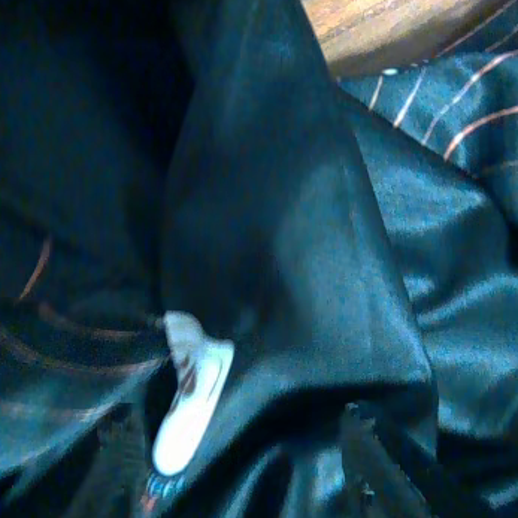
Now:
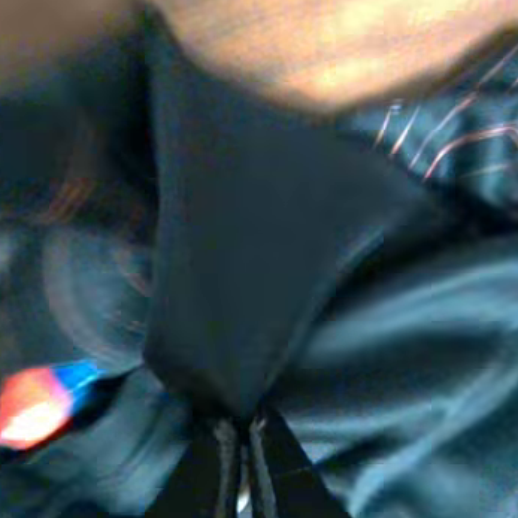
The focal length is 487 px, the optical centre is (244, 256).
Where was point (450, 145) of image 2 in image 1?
[472, 125]
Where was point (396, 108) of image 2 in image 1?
[390, 72]
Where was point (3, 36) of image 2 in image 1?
out of view
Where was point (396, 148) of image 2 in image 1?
[393, 132]
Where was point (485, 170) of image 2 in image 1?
out of view
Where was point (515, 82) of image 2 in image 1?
out of view
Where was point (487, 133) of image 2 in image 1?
out of view
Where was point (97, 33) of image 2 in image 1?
out of view
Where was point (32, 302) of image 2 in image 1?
out of view
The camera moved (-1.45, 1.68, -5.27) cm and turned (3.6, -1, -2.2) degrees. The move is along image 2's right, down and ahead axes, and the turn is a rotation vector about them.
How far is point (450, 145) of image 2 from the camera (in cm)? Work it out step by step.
Same point in image 1: (472, 125)
Lens distortion: small
Without the rotation = (472, 125) rotated by (-3.6, 1, 2.2) degrees = (483, 165)
Shift in x = 483 - 450 = 33 px
Pixels from centre = 483 - 244 = 239 px
Depth = (focal length · move right - pixels from centre · move ahead) / shift = (487 · (-1.45) - 239 · (-5.27)) / 33 = (-706.15 - (-1259.53)) / 33 = 553.38 / 33 = 16.8 cm
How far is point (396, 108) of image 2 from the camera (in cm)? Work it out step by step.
Same point in image 1: (390, 72)
Lens distortion: small
Without the rotation = (390, 72) rotated by (-3.6, 1, 2.2) degrees = (402, 111)
Shift in x = 402 - 396 = 6 px, too small to triangulate
Estimated depth ≈ 16.6 cm
